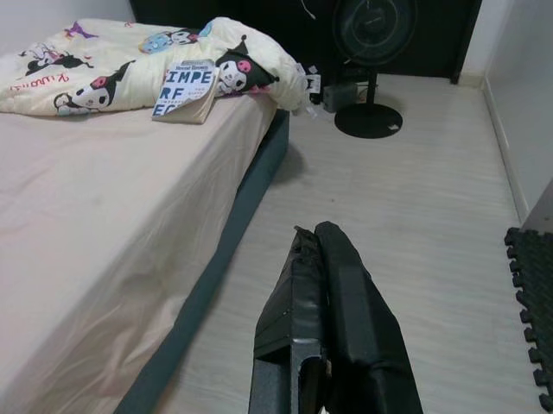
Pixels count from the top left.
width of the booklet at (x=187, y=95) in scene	14.7cm
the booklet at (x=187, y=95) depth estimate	93.5cm
